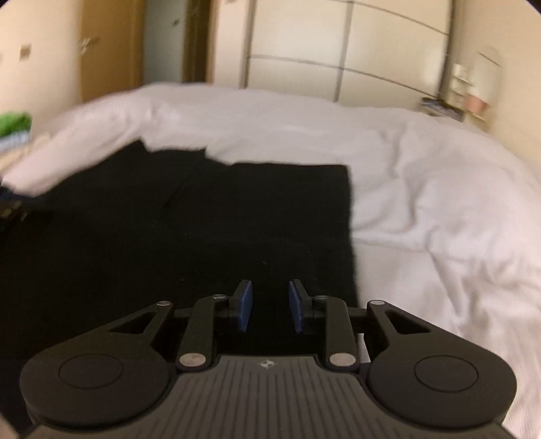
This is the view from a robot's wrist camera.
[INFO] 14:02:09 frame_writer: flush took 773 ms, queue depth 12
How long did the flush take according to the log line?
773 ms
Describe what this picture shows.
A black gripper with blue-tipped fingers is held in front of a dark cloth spread over a white-covered bed, with a blurry room behind.
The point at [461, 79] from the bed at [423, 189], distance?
Approximately 186 cm.
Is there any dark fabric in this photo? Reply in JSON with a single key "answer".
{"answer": "yes"}
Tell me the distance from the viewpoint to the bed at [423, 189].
Approximately 36 cm.
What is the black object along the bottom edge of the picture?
It is a black two-fingered gripper.
